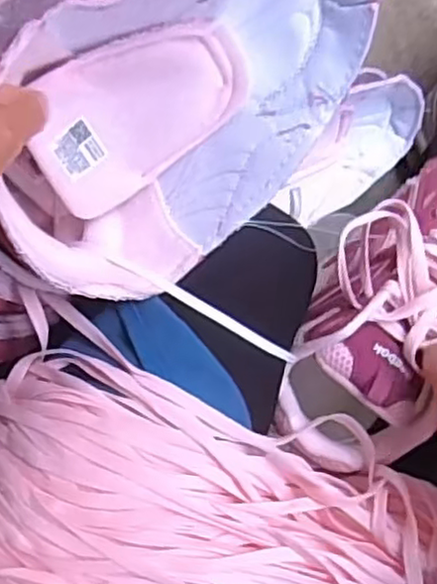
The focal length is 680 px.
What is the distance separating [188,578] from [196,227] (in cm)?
19.2

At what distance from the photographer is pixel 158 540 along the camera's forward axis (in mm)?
335

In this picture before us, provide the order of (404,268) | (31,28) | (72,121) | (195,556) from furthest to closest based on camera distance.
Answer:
(404,268), (72,121), (195,556), (31,28)

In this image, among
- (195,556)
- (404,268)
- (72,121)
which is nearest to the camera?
(195,556)

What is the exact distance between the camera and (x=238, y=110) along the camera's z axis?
387 millimetres

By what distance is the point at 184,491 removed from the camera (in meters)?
0.35

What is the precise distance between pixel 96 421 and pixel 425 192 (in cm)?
25.6

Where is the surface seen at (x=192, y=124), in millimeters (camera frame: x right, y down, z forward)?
(-15, -90, 389)

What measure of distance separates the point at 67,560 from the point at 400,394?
210 millimetres

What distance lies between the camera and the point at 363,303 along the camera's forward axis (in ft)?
1.34

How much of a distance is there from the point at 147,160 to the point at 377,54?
0.54 m

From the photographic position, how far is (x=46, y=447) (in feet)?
1.15

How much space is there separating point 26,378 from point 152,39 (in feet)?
0.65

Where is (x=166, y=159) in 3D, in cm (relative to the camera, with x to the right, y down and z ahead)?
(-3.0, -7.4, 39.8)

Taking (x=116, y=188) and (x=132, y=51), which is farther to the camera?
(x=116, y=188)

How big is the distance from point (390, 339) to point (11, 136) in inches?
9.43

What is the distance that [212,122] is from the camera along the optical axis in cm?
39.0

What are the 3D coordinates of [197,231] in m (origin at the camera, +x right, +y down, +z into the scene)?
(-0.012, -0.033, 0.393)

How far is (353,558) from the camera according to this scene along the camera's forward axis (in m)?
0.37

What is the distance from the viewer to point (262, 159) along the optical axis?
39.0cm

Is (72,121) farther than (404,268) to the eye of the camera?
No

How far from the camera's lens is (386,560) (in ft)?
1.23
